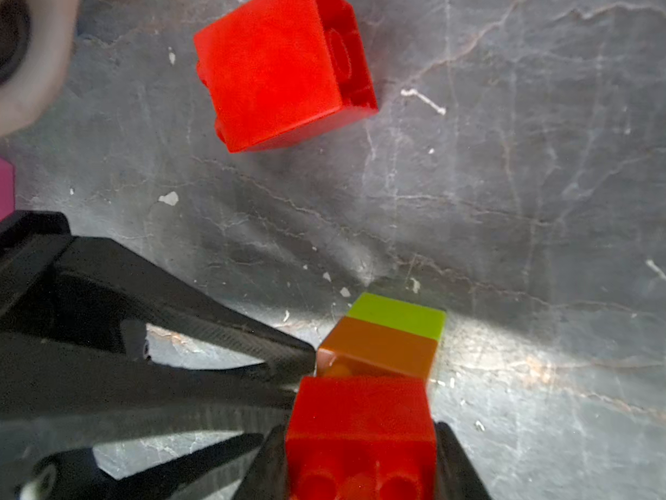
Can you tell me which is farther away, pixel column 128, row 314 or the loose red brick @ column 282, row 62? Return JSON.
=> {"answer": "pixel column 128, row 314"}
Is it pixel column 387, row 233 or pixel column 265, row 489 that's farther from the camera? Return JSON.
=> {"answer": "pixel column 387, row 233"}
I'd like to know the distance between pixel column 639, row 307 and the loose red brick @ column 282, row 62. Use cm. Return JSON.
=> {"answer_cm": 12.0}
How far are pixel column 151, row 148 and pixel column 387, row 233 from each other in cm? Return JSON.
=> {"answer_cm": 11.0}
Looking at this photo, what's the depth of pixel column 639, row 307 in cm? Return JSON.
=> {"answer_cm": 10.1}
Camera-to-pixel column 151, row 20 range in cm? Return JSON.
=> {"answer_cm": 14.5}
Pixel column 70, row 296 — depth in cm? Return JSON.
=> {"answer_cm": 11.1}
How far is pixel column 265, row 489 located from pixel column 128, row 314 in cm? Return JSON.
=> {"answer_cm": 6.8}
